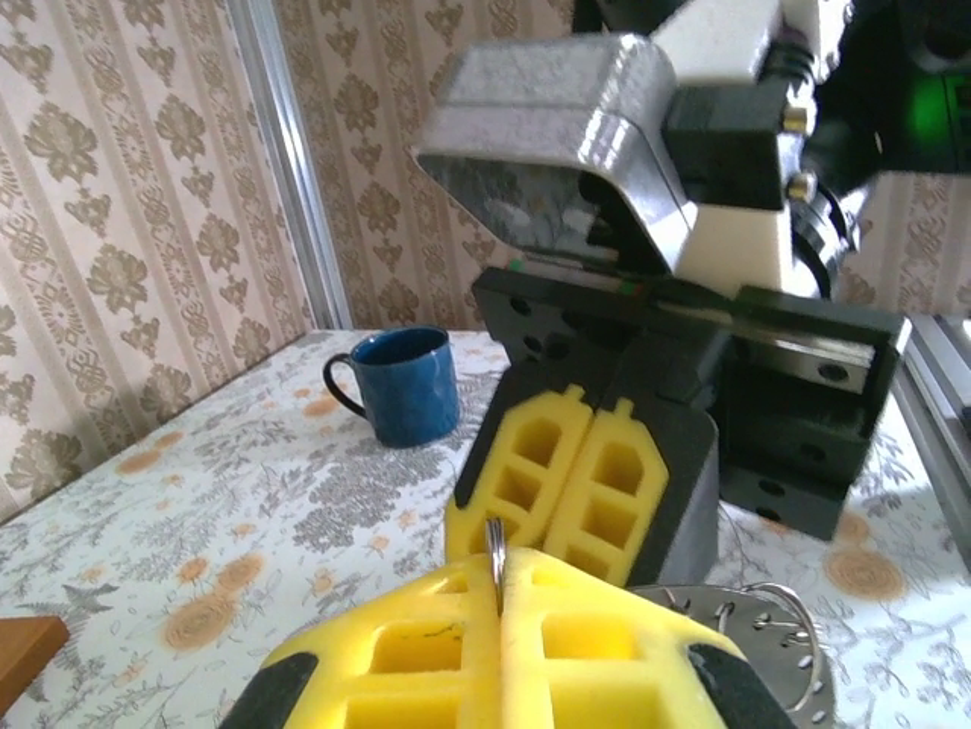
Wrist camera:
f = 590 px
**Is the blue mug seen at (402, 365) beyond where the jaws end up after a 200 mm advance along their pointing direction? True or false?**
True

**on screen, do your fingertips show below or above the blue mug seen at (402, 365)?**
Below

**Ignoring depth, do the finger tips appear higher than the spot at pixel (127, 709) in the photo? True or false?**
True

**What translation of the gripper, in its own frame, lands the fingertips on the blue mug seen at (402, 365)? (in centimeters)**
Left by 7.5 cm, down by 14.0 cm, forward by 36.7 cm

